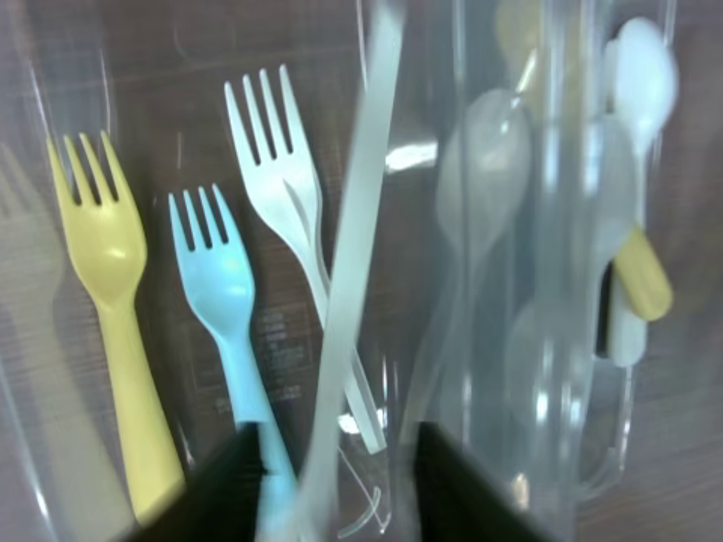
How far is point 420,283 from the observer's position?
0.696 ft

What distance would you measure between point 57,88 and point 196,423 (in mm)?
136

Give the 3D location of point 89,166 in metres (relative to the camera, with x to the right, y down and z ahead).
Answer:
(-0.095, -0.037, 0.167)

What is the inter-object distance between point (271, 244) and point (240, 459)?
12.5 cm

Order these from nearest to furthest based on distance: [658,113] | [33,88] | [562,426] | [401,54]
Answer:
[33,88] → [401,54] → [658,113] → [562,426]

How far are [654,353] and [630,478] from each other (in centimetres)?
7.8

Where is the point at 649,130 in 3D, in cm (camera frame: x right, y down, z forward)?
(12.4, -6.1, 21.4)

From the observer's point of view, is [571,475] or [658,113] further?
[571,475]

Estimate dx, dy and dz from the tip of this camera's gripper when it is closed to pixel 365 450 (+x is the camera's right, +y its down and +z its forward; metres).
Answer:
(0.006, 0.049, 0.131)

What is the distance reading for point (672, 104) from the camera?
21.7 cm

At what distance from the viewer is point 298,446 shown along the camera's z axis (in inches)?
8.51

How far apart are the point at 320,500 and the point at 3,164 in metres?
0.188

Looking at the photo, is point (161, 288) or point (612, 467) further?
point (612, 467)

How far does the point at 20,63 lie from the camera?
154mm

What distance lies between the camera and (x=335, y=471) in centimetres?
22.5

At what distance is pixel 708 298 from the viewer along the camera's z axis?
26.6 cm

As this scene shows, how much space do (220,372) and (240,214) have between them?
0.216 ft

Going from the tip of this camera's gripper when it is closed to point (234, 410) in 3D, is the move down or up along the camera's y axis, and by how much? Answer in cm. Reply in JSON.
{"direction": "down", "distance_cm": 2.2}

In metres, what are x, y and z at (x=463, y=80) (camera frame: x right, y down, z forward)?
(0.040, -0.075, 0.193)

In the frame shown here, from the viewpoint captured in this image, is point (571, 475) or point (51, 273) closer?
point (51, 273)

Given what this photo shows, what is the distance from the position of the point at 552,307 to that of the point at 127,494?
205 millimetres

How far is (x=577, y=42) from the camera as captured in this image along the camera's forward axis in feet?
0.651

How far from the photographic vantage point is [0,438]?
180 mm

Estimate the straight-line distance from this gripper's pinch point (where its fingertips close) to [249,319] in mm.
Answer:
103

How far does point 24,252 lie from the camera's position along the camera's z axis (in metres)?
0.167

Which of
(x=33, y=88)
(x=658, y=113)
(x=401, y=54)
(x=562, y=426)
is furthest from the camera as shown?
(x=562, y=426)

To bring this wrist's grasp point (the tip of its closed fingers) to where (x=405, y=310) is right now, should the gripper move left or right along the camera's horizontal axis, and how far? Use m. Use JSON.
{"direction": "right", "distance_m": 0.024}
